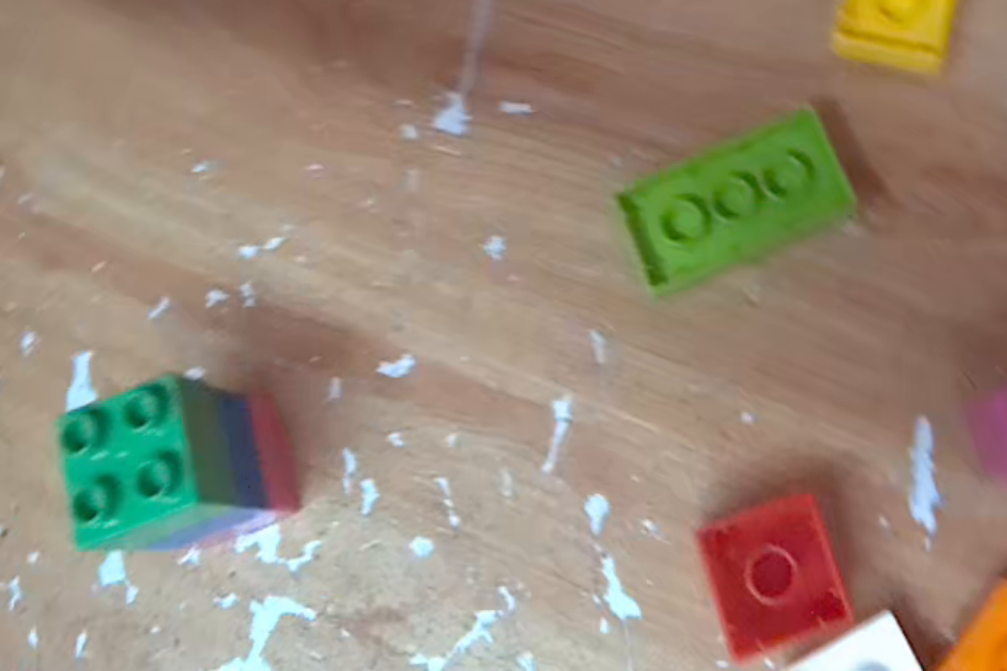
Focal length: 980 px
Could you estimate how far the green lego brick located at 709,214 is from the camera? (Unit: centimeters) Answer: 28.7 centimeters
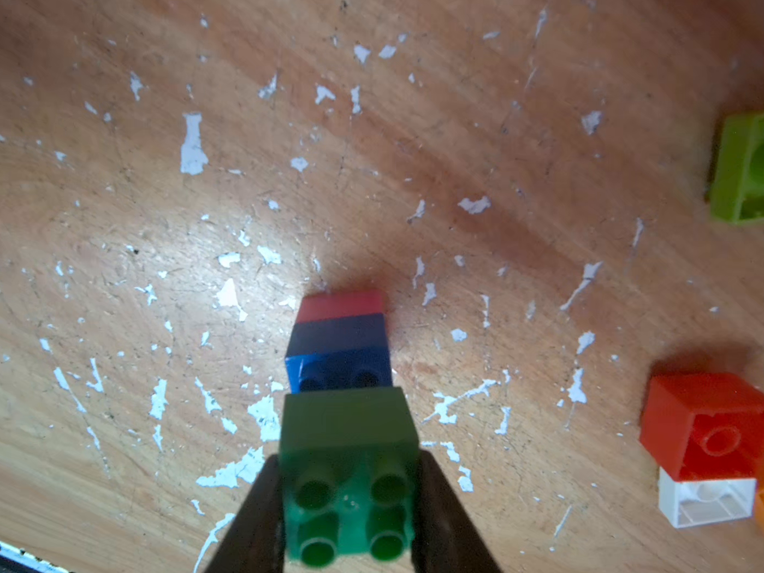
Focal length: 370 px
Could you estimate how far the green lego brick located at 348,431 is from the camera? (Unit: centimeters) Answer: 8.4 centimeters
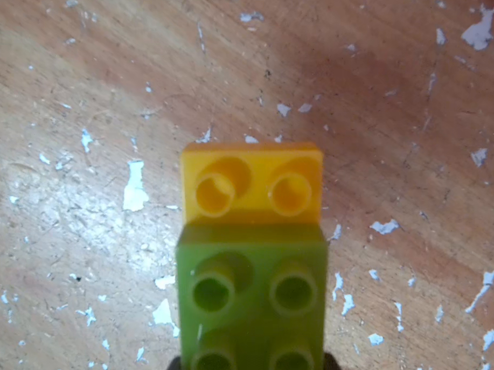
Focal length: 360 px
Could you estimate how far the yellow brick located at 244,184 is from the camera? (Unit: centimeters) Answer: 7.6 centimeters
